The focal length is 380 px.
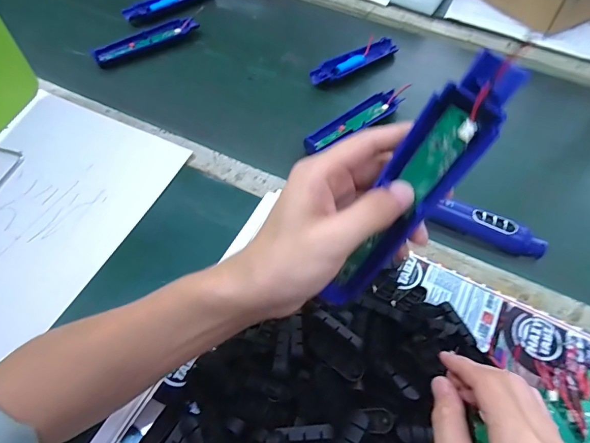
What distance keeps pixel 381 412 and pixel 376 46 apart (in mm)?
548

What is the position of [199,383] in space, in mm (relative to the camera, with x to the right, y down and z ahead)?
(-83, 140, 334)

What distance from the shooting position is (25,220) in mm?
436

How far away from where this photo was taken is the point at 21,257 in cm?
42.3

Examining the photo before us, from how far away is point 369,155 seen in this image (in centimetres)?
23.1

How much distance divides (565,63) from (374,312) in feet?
1.96

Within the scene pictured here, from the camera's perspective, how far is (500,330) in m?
0.39

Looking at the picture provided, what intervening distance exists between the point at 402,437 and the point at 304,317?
0.12 meters

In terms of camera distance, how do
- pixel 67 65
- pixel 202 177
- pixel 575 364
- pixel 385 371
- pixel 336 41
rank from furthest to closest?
1. pixel 336 41
2. pixel 67 65
3. pixel 202 177
4. pixel 575 364
5. pixel 385 371

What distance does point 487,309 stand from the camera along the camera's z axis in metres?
0.40

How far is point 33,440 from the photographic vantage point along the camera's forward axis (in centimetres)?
26.8

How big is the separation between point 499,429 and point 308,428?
13.0cm

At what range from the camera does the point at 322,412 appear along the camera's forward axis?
0.979ft

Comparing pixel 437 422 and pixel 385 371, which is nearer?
pixel 437 422

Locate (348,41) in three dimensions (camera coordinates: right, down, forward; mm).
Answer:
(91, -307, 648)

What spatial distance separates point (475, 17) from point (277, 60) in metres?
0.39

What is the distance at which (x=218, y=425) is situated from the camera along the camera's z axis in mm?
298

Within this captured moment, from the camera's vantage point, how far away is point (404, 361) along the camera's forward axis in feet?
1.08

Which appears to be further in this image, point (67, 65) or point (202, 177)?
point (67, 65)

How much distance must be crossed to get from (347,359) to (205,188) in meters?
0.27

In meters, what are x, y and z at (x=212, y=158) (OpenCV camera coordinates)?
(-0.108, -0.082, 0.496)

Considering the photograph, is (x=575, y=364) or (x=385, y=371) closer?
(x=385, y=371)

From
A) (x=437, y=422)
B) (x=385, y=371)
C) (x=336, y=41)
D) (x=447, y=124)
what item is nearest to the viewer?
(x=447, y=124)
